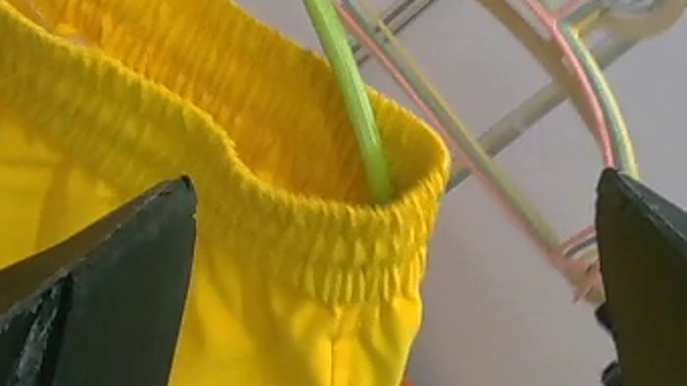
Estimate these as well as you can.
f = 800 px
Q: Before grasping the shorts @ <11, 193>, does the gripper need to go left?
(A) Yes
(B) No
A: (A) Yes
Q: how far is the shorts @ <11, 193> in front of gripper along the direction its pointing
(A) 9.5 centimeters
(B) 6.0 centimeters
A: (B) 6.0 centimeters
